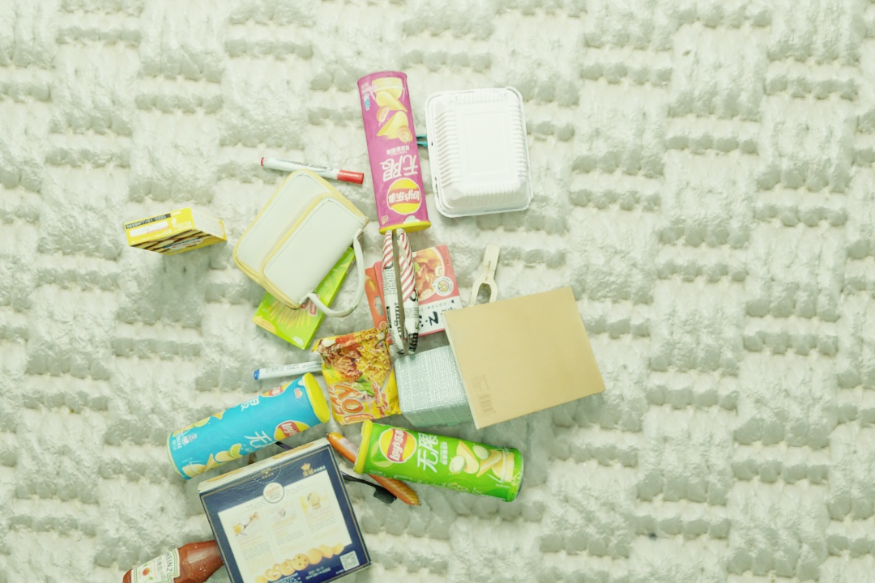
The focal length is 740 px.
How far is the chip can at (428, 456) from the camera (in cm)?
98.5
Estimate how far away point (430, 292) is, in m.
0.989
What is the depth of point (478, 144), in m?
0.965
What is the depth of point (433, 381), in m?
0.929
